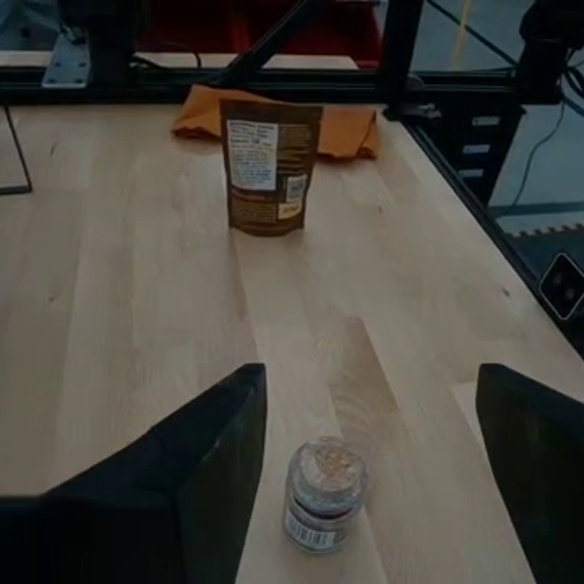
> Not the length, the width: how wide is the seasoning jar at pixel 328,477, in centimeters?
3.7 centimeters
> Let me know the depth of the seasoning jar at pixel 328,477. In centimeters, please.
25.3 centimeters
